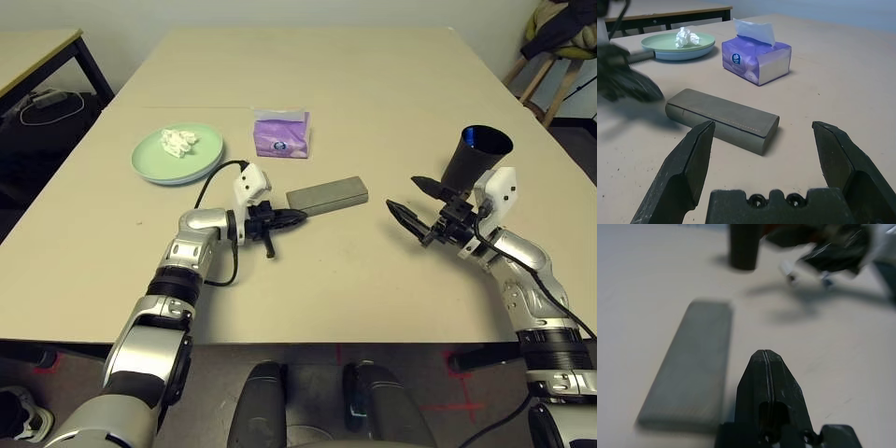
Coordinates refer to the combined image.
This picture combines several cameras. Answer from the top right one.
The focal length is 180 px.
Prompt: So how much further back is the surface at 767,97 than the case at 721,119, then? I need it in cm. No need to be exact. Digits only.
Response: 9

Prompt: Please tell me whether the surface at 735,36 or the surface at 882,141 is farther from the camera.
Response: surface at 735,36

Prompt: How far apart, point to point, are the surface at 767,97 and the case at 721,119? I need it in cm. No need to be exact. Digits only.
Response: 12

